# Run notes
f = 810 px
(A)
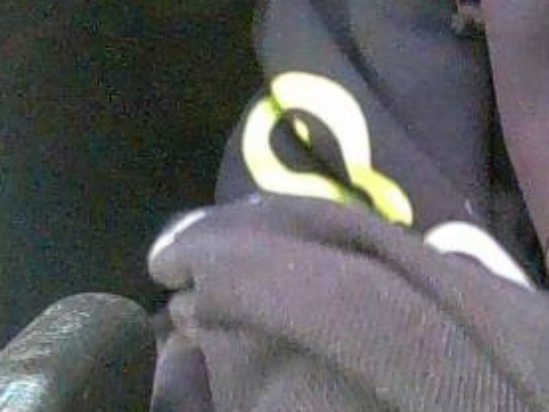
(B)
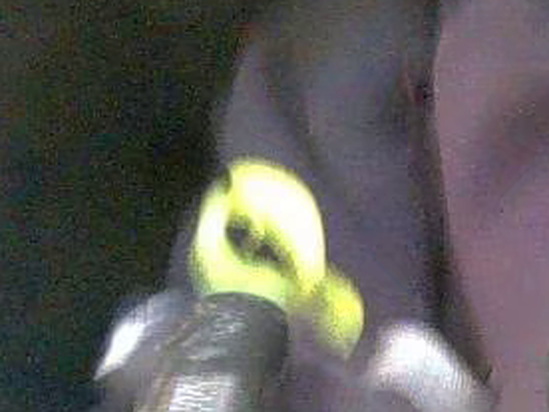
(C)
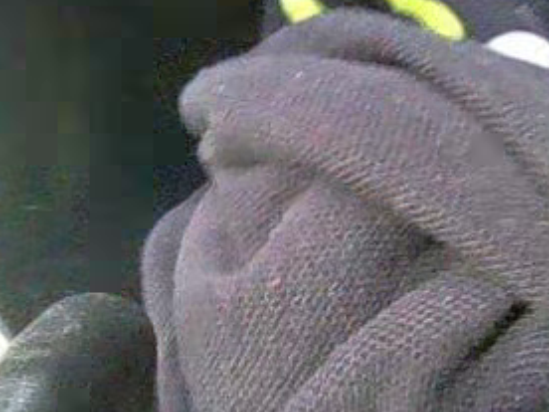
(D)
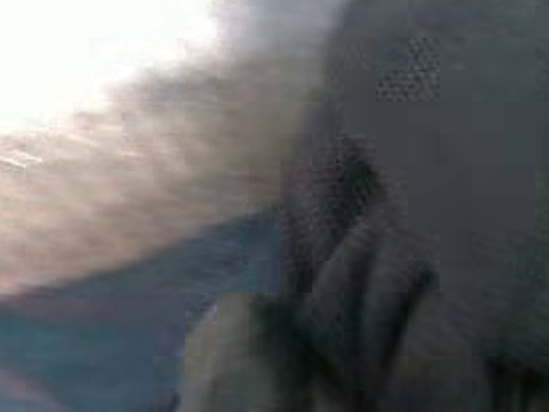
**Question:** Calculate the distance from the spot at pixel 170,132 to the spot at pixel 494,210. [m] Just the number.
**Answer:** 0.119

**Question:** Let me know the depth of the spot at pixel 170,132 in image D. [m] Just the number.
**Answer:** 0.185

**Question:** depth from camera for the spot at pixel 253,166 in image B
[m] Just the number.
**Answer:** 0.228

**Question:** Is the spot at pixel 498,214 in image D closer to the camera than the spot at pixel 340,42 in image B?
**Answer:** Yes

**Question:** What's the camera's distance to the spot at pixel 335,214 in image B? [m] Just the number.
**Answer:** 0.204

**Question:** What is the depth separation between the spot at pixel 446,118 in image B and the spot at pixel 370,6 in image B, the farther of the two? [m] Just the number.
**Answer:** 0.068

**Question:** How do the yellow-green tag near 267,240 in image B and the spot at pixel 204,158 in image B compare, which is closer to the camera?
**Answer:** yellow-green tag near 267,240 in image B

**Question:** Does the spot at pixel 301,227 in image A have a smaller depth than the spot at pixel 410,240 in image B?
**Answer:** Yes

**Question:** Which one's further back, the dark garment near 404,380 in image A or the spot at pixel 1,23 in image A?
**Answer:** spot at pixel 1,23 in image A

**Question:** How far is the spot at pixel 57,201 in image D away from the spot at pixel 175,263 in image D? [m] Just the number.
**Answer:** 0.050

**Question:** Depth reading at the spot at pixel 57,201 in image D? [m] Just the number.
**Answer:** 0.197

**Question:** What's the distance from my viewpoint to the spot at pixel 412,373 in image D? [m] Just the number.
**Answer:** 0.083

